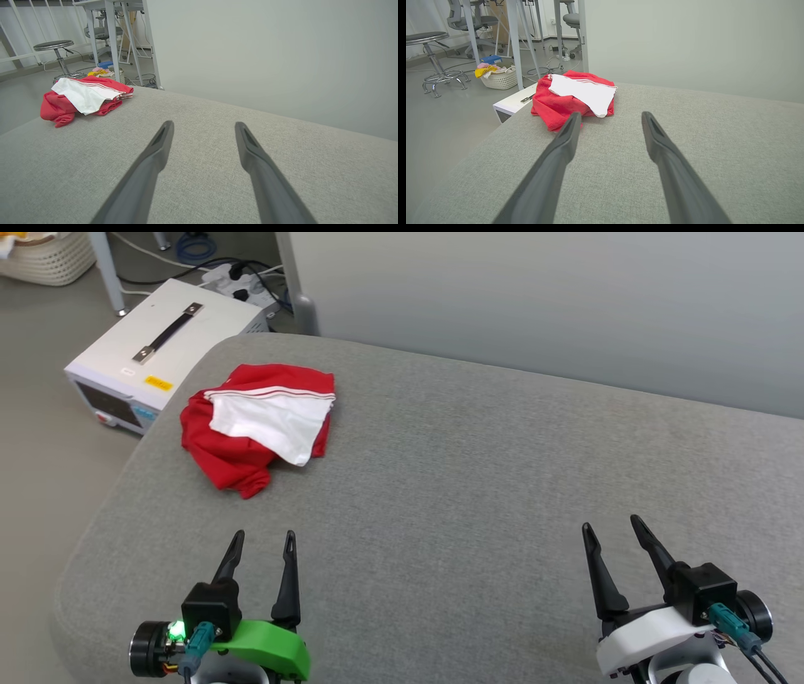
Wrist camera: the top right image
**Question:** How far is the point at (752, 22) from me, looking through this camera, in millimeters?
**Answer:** Depth: 499 mm.

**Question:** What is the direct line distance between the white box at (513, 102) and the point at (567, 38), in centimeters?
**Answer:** Around 233.6 cm, point to point.

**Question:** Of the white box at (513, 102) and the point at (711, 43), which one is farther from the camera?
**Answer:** Farther: the white box at (513, 102)

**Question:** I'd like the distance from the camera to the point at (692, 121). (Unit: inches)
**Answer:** Close to 12.4 in.

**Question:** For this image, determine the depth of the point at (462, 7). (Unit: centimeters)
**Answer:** Looks like 179.2 cm.

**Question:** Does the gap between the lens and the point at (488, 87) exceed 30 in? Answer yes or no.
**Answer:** yes

